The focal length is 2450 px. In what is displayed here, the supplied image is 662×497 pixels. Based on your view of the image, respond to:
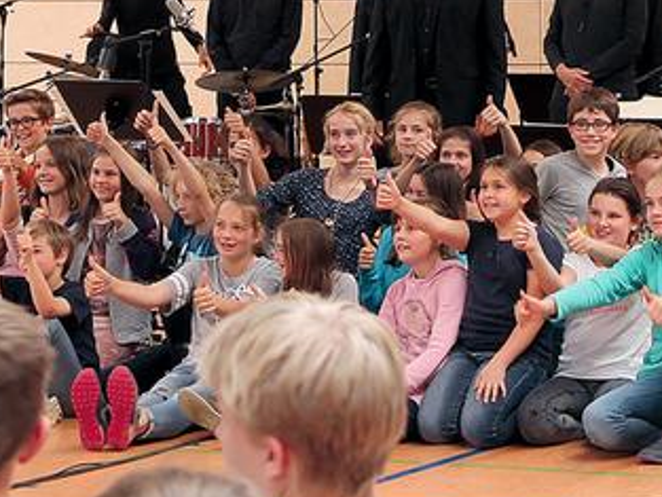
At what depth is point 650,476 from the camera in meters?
7.64

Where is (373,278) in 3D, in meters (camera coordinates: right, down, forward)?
(0.15, 0.11, 8.85)

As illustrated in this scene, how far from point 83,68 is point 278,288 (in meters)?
4.12

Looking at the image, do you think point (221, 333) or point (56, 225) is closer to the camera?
point (221, 333)

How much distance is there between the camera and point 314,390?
2732mm

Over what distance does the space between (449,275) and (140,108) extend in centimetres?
342

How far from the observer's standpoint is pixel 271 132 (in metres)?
10.8

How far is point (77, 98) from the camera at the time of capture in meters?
11.7

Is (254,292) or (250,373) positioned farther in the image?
(254,292)

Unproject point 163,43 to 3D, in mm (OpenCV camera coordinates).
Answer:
(-911, -1119, 13388)

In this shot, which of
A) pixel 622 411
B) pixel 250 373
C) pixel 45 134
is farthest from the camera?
pixel 45 134

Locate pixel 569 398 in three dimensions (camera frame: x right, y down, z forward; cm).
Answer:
(80, 51, 824)

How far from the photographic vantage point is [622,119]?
10344 millimetres

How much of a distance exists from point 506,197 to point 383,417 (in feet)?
18.0

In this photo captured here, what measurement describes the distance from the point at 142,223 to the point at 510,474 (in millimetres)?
2182

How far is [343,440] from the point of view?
2.75 m

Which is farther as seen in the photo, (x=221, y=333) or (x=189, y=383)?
(x=189, y=383)

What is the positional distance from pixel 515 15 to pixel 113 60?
2.76m

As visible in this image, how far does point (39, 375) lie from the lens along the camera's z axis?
2948 millimetres

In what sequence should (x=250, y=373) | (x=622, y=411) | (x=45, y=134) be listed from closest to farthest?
(x=250, y=373), (x=622, y=411), (x=45, y=134)

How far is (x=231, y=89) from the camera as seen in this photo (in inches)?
465

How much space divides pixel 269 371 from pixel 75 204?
665 cm

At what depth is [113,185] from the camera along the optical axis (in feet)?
30.2
